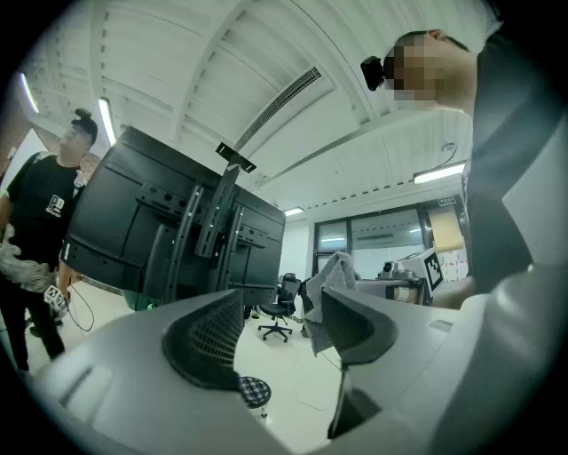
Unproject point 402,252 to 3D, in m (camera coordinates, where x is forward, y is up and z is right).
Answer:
(2.214, -0.589, 2.489)

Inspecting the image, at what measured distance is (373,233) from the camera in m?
2.797

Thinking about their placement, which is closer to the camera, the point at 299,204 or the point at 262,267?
the point at 262,267

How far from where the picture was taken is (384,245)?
2536mm

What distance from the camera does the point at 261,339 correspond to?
5.914ft

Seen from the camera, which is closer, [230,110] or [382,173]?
[230,110]

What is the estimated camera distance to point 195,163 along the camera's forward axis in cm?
63.2

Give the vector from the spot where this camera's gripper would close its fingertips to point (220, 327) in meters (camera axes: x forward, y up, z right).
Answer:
(-0.050, -0.004, -0.042)

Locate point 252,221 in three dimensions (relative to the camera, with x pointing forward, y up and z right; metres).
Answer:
(0.843, 0.018, -0.193)

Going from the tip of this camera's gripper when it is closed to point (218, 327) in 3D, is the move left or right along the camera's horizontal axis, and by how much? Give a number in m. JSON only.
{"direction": "left", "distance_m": 0.043}

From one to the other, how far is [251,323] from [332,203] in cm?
334.6

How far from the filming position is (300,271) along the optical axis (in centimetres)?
351.1

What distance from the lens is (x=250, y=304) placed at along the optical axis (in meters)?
0.700

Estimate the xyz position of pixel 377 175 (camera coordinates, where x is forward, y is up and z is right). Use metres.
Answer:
(2.051, 0.886, 1.714)

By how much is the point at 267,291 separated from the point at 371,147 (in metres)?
2.196

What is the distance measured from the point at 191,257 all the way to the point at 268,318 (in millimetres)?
3097

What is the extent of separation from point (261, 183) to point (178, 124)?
1.766 metres

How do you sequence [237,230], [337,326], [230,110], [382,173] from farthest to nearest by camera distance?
1. [382,173]
2. [230,110]
3. [237,230]
4. [337,326]

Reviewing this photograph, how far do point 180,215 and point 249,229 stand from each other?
0.349 meters

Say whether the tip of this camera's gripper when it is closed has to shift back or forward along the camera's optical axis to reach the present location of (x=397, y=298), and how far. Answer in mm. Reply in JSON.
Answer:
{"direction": "forward", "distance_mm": 28}

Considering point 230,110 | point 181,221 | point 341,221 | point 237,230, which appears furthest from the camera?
point 341,221

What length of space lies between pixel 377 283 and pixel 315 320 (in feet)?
0.318

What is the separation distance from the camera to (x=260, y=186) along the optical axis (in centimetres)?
267.3

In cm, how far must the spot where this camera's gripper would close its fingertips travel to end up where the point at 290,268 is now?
386.2

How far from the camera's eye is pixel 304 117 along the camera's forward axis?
111.9 centimetres

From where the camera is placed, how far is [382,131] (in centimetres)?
112.7
